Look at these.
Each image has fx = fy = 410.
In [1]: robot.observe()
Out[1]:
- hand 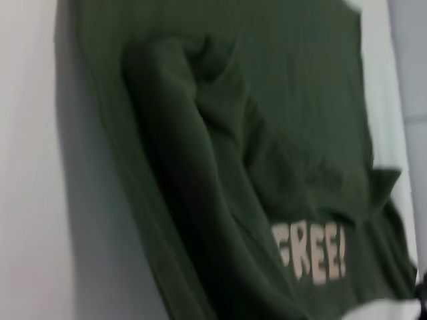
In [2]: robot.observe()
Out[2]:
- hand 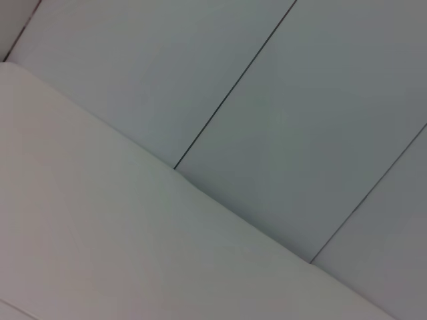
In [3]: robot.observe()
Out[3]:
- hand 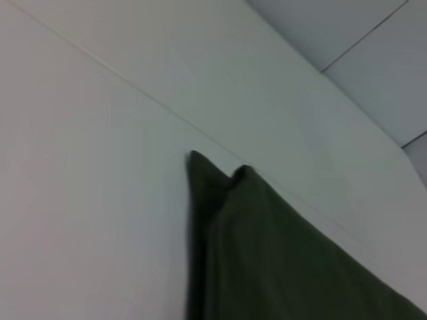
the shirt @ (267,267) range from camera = 32.4cm.
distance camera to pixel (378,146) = 97.5cm.
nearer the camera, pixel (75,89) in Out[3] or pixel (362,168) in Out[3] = Pixel (75,89) in Out[3].
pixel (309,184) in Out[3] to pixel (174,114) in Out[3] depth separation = 13.3cm.
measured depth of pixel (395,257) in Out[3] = 56.9cm.
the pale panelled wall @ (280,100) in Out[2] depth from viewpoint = 88.3cm.
